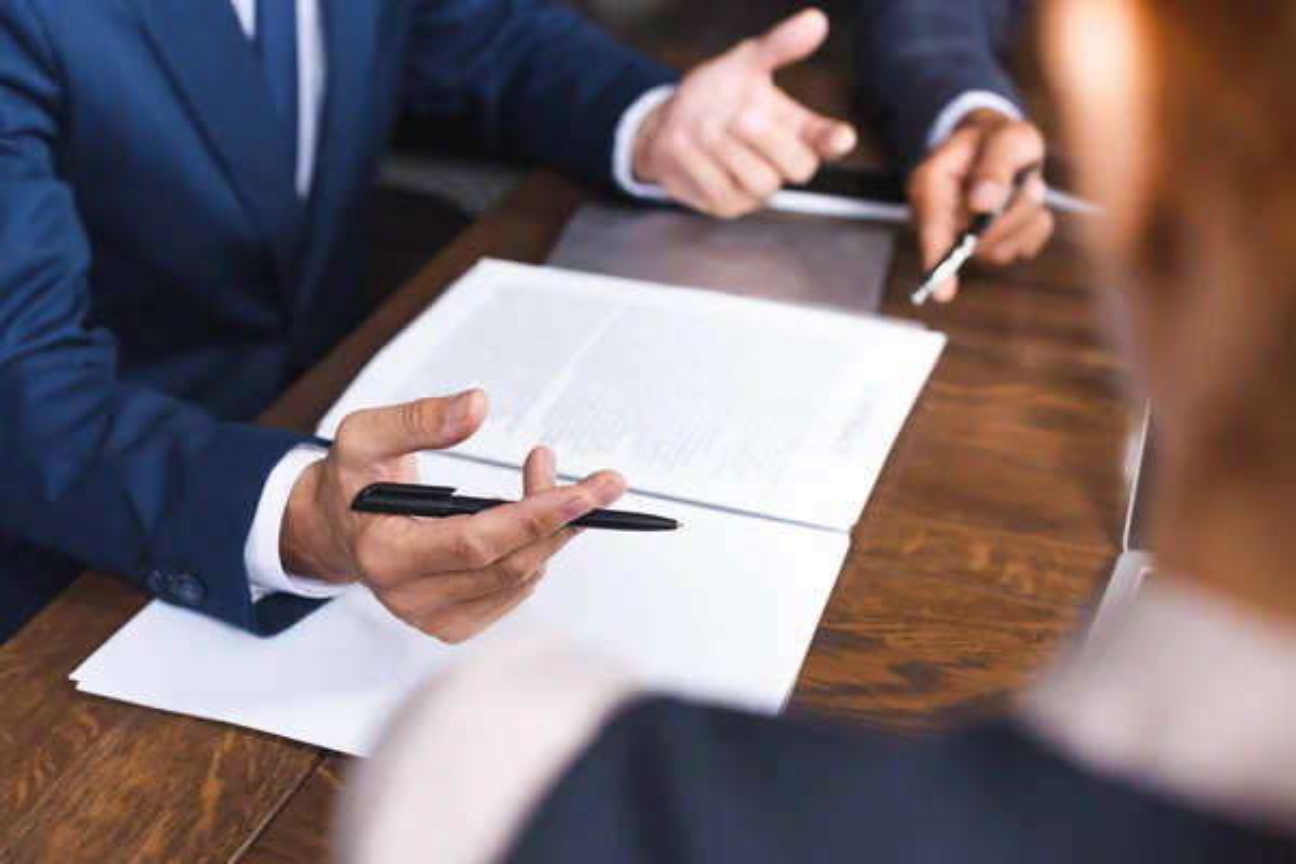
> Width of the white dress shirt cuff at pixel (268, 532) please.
2.5 inches
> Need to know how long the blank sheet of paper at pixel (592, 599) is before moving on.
12.4 inches
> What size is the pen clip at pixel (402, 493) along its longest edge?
1.6 inches
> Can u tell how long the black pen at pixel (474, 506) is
5.1 inches
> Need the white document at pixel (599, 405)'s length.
16.4 inches
